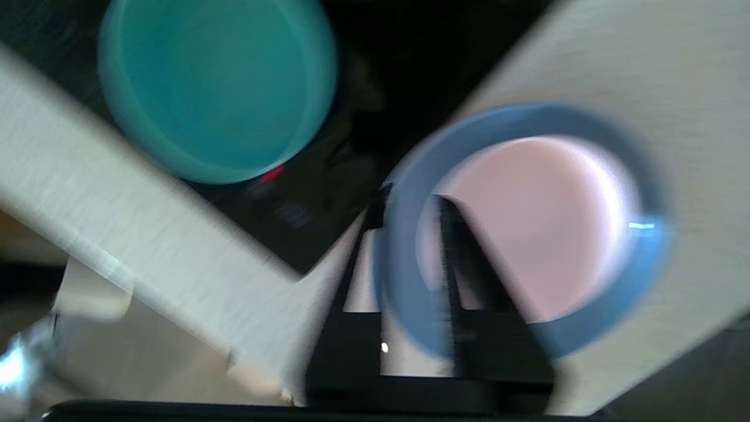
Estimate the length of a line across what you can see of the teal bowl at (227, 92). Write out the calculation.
True span: about 16.1 cm
Opposite edges: (104, 92), (334, 92)
Span in the image = 334 - 104 = 230 px
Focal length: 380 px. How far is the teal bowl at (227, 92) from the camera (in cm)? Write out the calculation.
Distance from the camera = focal length * true span / span in the image = 380 * 16.1 / 230 = 26.6 cm
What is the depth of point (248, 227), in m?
0.293
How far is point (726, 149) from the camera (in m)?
0.264
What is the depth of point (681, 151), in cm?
26.5
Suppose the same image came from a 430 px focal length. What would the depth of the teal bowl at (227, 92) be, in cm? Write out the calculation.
Distance from the camera = focal length * true span / span in the image = 430 * 16.1 / 230 = 30.1 cm
